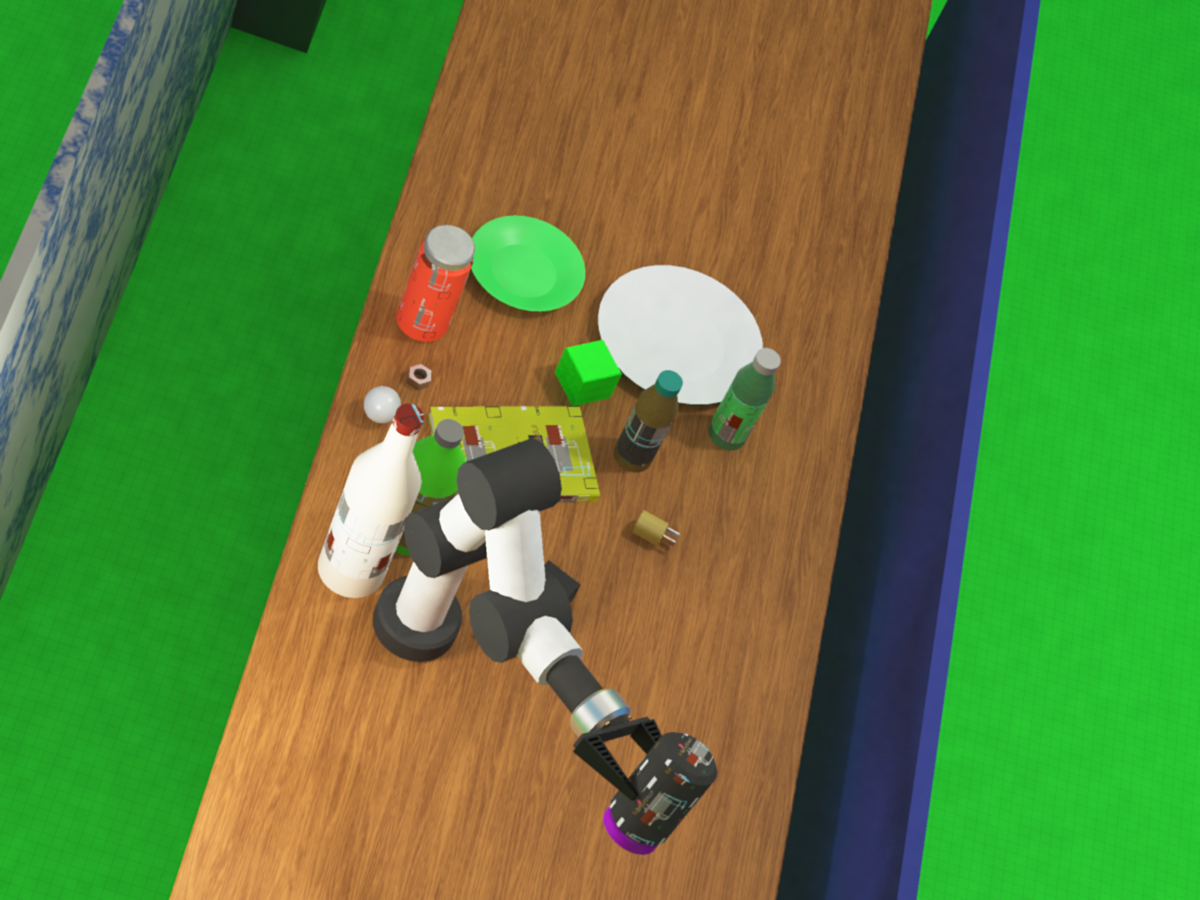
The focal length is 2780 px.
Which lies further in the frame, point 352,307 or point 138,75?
point 352,307

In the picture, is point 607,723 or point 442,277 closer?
point 607,723

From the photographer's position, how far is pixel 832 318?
3519mm

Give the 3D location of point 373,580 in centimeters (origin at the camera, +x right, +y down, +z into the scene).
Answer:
(-25.0, 14.4, 306.8)

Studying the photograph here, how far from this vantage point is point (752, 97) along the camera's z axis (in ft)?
12.148

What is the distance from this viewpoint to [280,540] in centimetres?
395.3

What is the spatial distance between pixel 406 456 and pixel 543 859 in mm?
456

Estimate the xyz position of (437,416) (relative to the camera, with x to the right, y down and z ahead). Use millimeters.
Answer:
(-189, -39, 3242)

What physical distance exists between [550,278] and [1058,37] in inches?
74.89

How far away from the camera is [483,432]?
324.7 cm

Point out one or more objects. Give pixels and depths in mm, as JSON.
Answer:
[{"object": "nut", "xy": [418, 382], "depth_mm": 3264}, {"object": "plate", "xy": [678, 330], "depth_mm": 3432}]

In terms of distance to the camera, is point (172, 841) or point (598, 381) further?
point (172, 841)

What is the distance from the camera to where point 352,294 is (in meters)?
4.240

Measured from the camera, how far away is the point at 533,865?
2.959 meters

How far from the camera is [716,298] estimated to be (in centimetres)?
346.6

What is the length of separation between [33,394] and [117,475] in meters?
0.650

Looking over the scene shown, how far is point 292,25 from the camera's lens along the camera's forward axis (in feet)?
14.588

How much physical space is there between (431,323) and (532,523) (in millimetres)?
553
